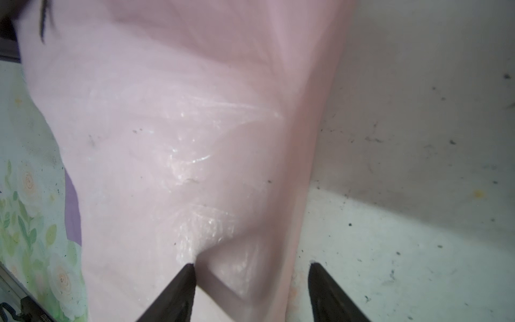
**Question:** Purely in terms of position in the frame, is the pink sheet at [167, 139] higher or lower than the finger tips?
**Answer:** Higher.

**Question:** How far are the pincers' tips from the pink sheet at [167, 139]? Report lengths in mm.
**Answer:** 75 millimeters.

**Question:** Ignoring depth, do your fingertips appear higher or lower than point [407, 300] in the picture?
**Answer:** Higher.

